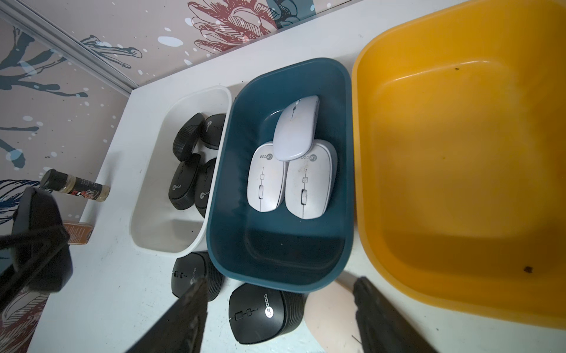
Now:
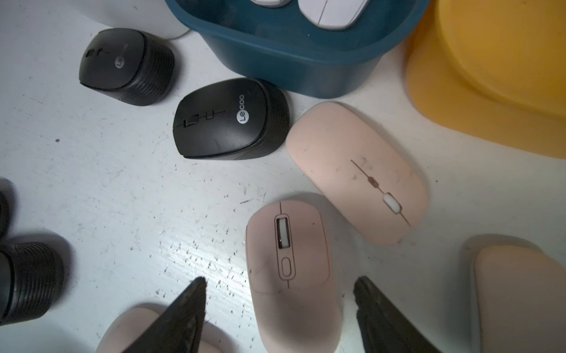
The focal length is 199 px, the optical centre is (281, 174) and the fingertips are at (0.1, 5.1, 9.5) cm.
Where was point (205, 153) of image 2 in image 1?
[252, 341]
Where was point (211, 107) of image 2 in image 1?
[248, 306]
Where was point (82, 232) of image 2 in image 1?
out of view
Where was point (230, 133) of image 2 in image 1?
[265, 324]
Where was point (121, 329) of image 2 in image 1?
out of view
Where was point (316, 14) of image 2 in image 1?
[300, 213]
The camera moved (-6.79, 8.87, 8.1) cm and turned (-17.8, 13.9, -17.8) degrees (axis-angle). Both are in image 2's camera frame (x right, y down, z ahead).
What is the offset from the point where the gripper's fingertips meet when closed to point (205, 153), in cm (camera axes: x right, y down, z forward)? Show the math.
Match in image 1: (252, 341)
Lens distortion: small, but non-square pixels can throw off triangulation
Estimated depth ≈ 15.4 cm
Right of the camera = (x - centre x) · depth / focal length = (205 - 281) · 15.4 / 199 = -5.9 cm
Down from the camera = (y - centre y) · depth / focal length = (153 - 174) · 15.4 / 199 = -1.6 cm
From the fingertips = (right, down, depth) - fingertips = (-5.9, -1.6, 15.4) - (0.1, 5.1, 9.5) = (-6.0, -6.7, 5.9) cm
If I closed now, would that point be between the fingertips? no
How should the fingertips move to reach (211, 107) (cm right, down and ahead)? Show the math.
Match in image 1: (248, 306)
Lens distortion: small, but non-square pixels can throw off triangulation
Estimated depth ≈ 15.1 cm
Right of the camera ≈ -5.3 cm
Down from the camera ≈ -4.8 cm
From the fingertips = (right, down, depth) - fingertips = (-5.3, -4.8, 15.1) - (0.1, 5.1, 9.5) = (-5.4, -9.9, 5.6) cm
If I closed now, would that point be between the fingertips? no
